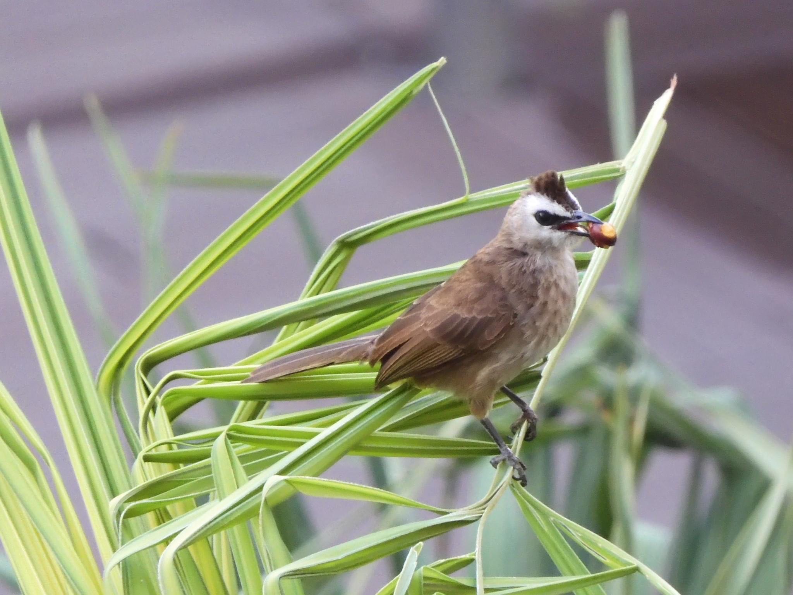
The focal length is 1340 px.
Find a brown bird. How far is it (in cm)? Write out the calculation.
Position in the image: (481, 314)
Edges: (242, 381), (607, 225)
Span in pixels = sqrt((607 - 242)**2 + (381 - 225)**2) = 397 px
Physical span ~ 18.7 cm
Distance from the camera = focal length * physical span / span in pixels = 1340 * 18.7 / 397 = 63.1 cm
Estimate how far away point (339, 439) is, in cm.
48.1
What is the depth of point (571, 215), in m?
0.623
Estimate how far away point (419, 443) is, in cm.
52.3
